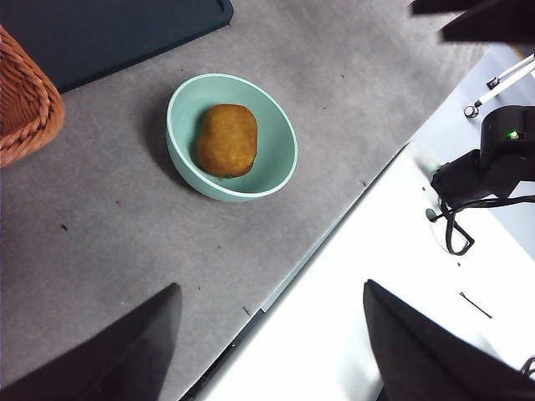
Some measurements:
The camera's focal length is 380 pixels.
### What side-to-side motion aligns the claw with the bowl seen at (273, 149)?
left 0.1 cm

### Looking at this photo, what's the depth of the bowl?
about 36.8 cm

